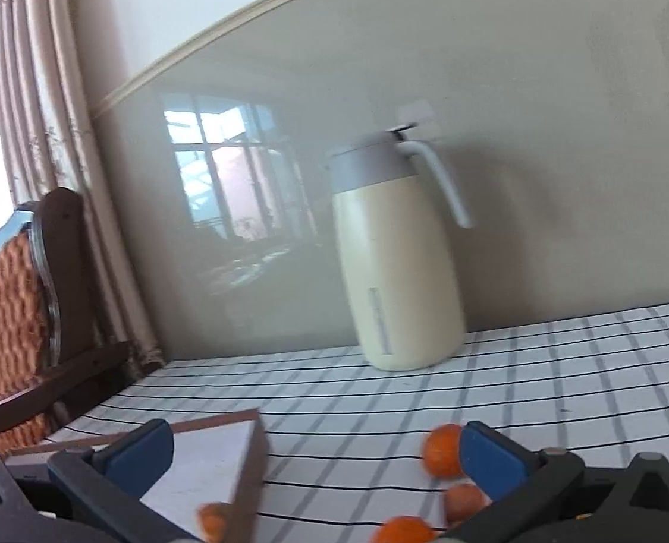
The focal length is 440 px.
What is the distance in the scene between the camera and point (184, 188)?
75.3cm

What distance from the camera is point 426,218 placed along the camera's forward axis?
48.9 centimetres

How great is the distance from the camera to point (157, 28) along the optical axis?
0.728 meters

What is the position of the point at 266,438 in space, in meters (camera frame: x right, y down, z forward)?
(-0.063, 0.152, 0.383)

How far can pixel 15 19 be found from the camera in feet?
2.441

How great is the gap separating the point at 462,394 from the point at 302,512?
20.0cm

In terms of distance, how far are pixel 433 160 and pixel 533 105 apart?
18.4cm

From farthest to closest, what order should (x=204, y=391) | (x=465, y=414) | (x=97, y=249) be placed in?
1. (x=97, y=249)
2. (x=204, y=391)
3. (x=465, y=414)

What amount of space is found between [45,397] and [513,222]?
76.2 cm

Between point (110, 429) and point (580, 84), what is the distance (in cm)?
77.8

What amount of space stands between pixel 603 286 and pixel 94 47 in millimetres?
1073

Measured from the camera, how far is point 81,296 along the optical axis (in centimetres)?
76.8

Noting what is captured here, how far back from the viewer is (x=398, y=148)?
481 millimetres

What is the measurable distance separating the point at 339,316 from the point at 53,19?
904 millimetres

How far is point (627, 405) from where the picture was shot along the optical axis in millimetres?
297

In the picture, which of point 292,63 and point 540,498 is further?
point 292,63

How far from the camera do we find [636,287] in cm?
49.0

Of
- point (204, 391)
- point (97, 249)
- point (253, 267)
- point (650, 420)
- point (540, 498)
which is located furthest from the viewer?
point (97, 249)

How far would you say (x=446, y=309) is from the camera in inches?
19.64

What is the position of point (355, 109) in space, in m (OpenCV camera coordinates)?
(0.030, -0.232, 0.603)

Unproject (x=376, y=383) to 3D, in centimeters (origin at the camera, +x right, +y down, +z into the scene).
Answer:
(4.8, 12.6, 49.0)

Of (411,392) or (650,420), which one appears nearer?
(650,420)

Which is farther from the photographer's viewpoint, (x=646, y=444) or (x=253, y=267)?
(x=253, y=267)
